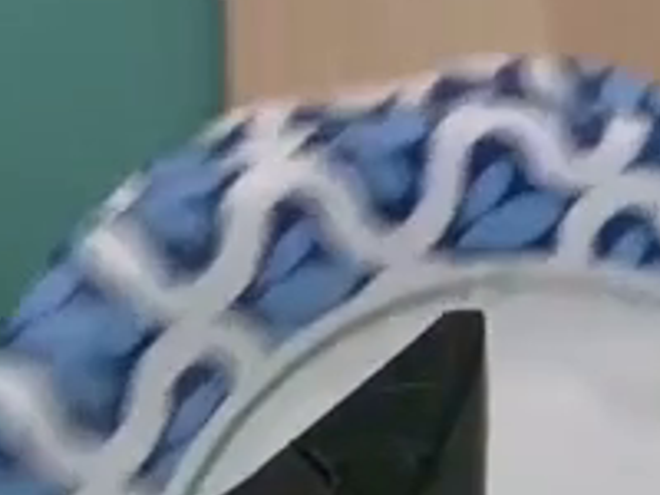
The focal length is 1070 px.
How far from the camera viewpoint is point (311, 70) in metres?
0.28

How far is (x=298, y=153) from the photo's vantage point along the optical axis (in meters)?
0.17

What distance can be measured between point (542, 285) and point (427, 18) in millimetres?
138

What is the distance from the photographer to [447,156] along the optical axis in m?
0.17

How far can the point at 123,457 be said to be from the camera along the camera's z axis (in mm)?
159

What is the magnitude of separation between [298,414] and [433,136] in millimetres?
48

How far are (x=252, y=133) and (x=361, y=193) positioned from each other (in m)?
0.02

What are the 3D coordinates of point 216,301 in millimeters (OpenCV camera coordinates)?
(-16, 8, 169)

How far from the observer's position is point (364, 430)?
8.1 cm

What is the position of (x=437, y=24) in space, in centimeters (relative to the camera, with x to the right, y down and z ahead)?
(3.0, -6.1, 29.1)

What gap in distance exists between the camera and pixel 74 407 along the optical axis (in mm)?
157

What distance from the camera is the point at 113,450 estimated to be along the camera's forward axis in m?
0.16

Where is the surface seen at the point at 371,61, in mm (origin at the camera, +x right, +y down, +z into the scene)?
(12, -49, 284)

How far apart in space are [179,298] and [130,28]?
7.66 inches

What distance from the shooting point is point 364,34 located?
11.35 inches

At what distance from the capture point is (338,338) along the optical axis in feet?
0.56
